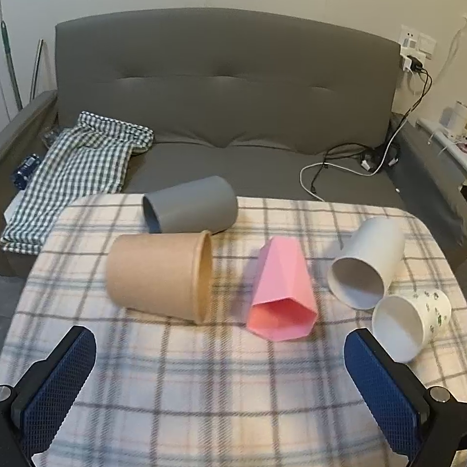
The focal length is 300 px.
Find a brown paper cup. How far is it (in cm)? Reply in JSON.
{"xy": [161, 274], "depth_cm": 24.8}
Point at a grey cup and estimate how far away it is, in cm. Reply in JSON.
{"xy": [191, 207], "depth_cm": 32.8}
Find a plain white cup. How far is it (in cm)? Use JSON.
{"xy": [360, 274], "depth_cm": 33.4}
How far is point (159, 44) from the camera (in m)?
0.749
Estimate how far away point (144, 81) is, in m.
0.821
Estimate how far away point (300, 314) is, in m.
0.278
